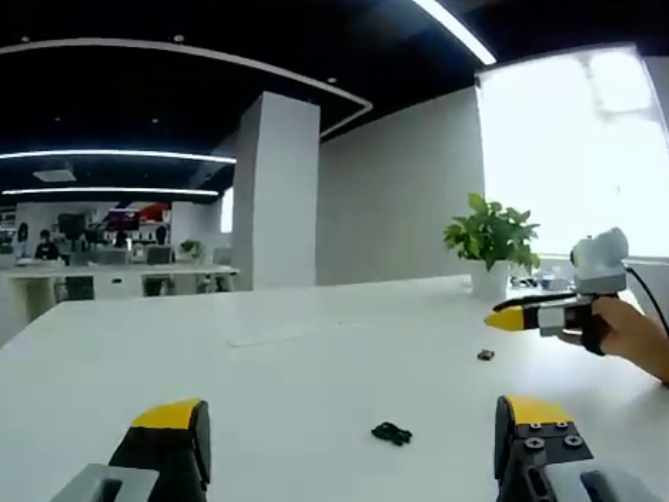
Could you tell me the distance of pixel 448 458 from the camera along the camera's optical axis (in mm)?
177

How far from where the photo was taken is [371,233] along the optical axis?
3.302m

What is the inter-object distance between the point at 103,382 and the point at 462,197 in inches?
107.13

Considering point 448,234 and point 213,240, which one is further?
point 213,240

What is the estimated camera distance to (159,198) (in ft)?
16.127

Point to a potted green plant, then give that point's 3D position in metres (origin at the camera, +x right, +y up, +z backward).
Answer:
(492,236), at (0.544, 0.056, -0.941)

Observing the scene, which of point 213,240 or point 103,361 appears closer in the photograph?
point 103,361

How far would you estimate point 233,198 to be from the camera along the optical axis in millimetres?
3331

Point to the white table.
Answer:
(228, 375)

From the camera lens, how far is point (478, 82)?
7.696ft

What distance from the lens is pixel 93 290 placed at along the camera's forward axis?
1.772 meters

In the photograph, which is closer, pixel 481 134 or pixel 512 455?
pixel 512 455

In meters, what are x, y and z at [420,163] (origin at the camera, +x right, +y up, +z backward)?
(0.839, 0.873, -2.823)

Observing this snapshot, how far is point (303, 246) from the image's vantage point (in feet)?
10.757

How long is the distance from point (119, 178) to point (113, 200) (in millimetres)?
398

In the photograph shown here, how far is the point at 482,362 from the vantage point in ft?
1.198

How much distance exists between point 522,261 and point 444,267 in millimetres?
1721

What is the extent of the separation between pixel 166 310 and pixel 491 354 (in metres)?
0.724

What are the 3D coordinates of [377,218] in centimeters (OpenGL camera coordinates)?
(46.1, 34.7, -323.7)
